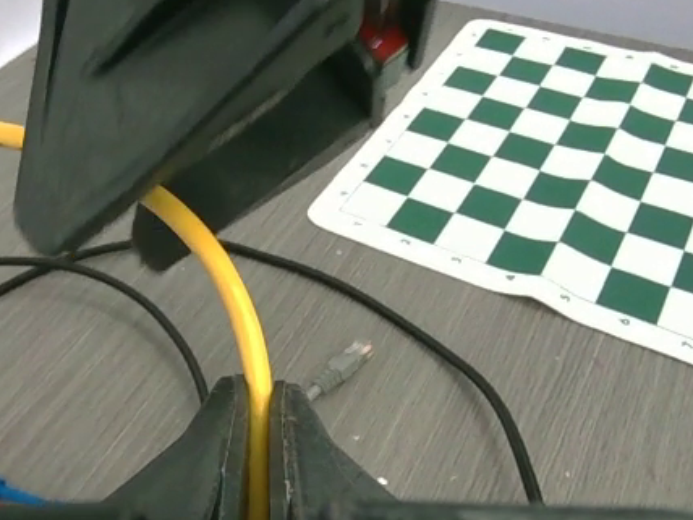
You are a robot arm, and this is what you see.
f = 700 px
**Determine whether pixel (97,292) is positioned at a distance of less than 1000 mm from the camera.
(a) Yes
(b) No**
a

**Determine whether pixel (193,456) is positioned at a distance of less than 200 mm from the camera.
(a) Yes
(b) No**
a

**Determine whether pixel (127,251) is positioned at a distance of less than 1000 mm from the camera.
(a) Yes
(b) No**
a

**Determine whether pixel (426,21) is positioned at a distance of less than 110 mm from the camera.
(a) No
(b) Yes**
a

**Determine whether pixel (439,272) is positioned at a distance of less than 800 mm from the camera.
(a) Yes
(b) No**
a

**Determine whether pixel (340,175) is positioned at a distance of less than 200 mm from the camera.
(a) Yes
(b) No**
b

